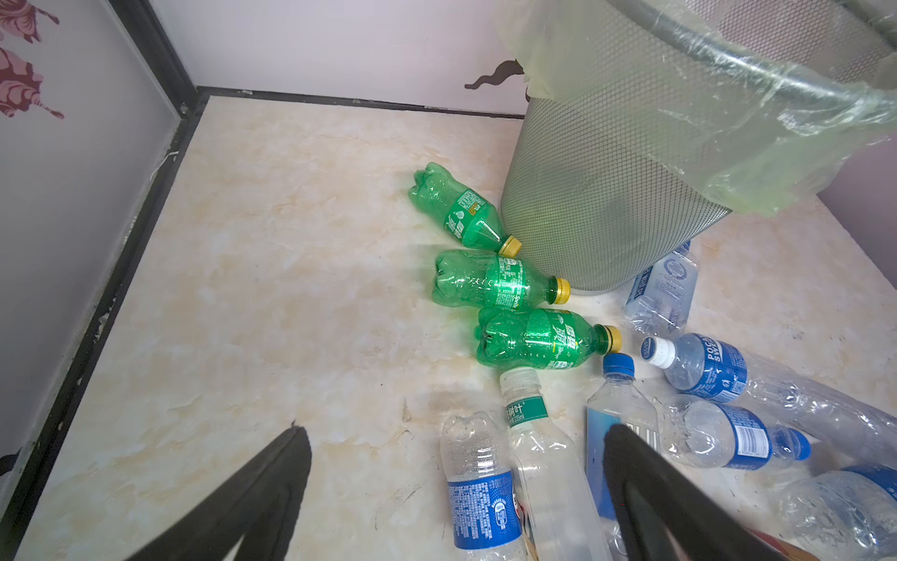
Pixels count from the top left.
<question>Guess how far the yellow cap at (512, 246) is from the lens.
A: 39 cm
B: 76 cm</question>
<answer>A</answer>
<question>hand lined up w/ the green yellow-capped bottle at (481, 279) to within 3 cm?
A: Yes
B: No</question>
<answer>B</answer>
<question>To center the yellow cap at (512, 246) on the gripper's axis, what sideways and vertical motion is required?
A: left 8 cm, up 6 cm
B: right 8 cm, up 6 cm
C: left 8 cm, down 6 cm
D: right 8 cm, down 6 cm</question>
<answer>D</answer>
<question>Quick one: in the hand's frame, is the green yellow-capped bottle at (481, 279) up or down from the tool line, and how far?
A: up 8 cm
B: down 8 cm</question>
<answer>B</answer>
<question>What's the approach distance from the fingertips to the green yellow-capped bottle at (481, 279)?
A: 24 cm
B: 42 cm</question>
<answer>A</answer>
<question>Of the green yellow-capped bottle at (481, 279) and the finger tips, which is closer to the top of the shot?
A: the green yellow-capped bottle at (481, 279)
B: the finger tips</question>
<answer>A</answer>
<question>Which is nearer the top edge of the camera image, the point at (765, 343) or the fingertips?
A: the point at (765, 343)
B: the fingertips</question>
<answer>A</answer>
